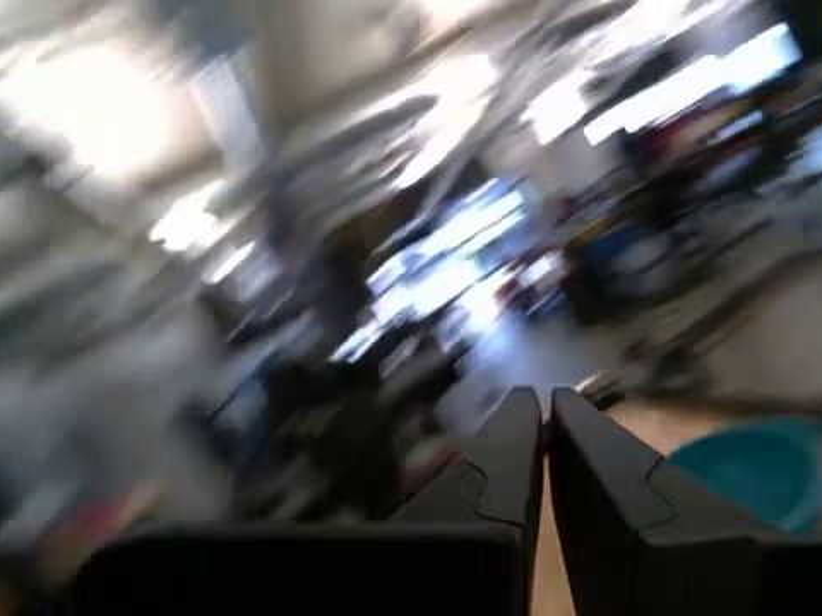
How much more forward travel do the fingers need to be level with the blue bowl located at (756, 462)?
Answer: Roughly 240 millimeters ahead of the tips.
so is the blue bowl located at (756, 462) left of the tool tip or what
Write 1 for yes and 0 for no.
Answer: 0
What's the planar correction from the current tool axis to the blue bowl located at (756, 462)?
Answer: Go 180 millimeters right and 188 millimeters down.
